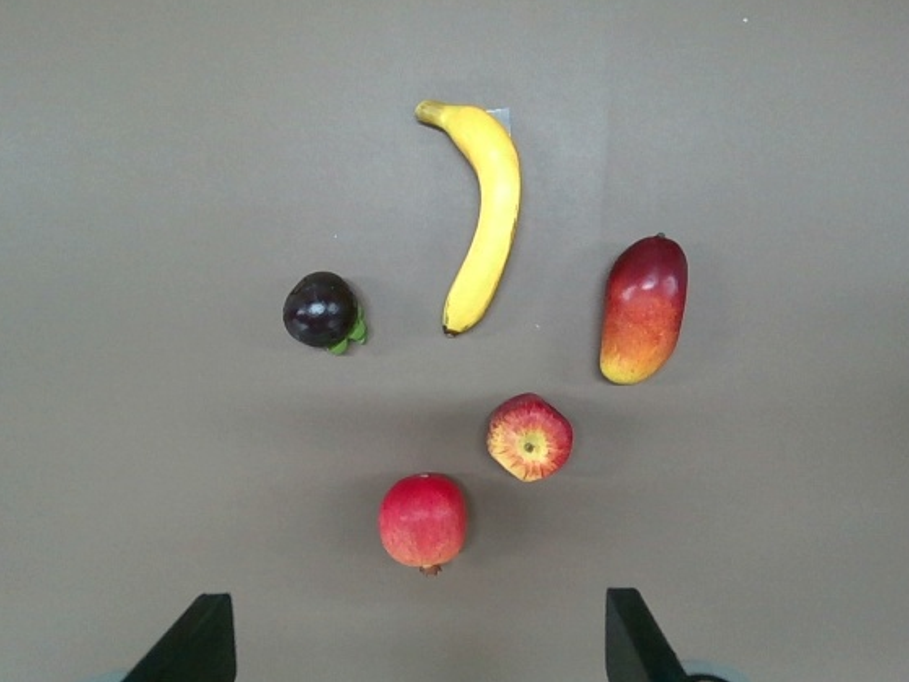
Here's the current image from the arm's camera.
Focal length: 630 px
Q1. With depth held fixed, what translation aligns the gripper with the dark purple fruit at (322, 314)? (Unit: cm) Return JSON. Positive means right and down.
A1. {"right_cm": -10.2, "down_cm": -7.3}

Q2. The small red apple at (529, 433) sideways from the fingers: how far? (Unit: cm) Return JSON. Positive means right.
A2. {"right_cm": 6.2}

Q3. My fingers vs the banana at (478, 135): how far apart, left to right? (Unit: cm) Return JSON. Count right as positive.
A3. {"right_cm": 2.2}

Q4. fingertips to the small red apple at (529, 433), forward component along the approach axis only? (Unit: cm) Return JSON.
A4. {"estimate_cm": 34.0}

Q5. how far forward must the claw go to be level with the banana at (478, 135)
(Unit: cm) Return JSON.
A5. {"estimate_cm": 34.8}

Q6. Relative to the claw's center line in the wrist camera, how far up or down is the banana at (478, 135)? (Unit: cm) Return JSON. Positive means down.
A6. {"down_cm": -21.3}

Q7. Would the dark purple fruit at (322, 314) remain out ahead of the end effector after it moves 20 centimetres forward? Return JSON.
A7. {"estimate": true}

